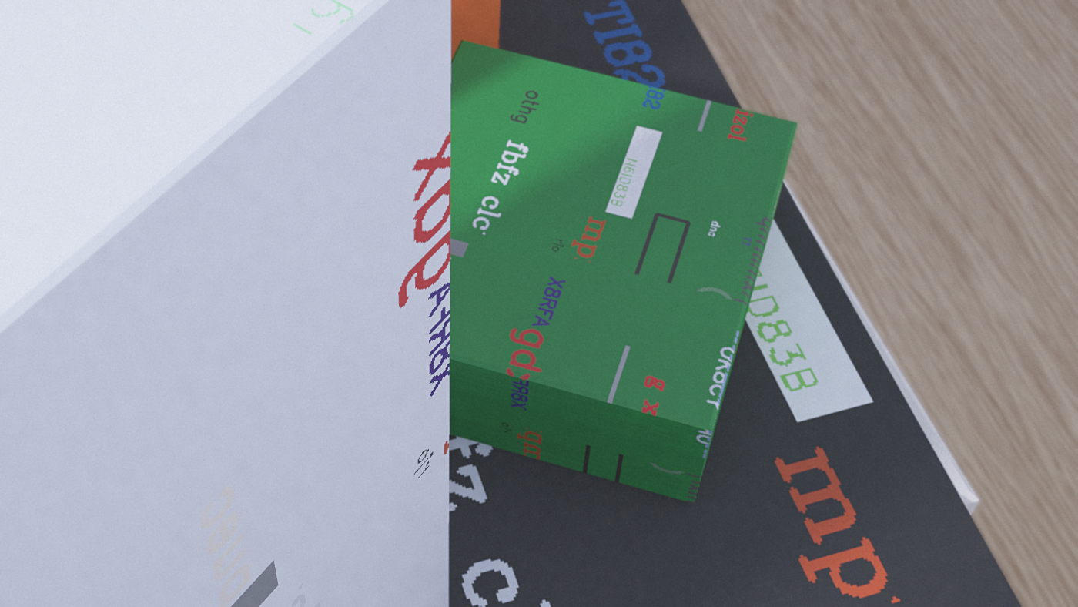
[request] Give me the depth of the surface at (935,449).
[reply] 32.8 cm
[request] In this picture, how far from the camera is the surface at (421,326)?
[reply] 21.7 cm
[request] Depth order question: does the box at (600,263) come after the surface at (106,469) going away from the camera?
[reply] Yes
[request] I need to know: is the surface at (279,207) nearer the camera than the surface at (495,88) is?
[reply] Yes
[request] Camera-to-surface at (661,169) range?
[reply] 33.4 cm
